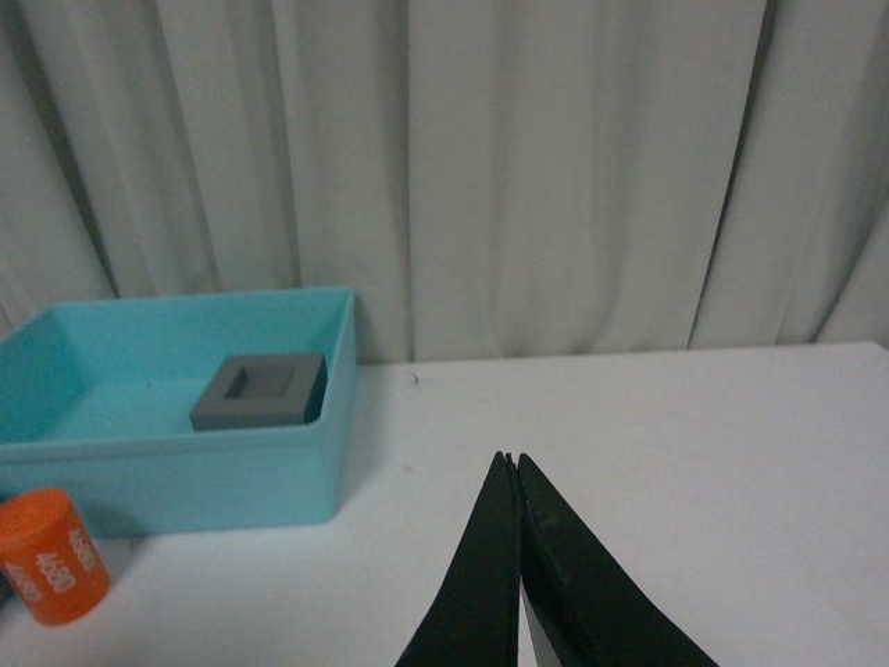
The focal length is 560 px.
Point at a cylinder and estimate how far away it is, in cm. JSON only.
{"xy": [52, 557], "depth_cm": 34.1}
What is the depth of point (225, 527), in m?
0.43
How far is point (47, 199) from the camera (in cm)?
52.0
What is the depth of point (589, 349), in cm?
64.7
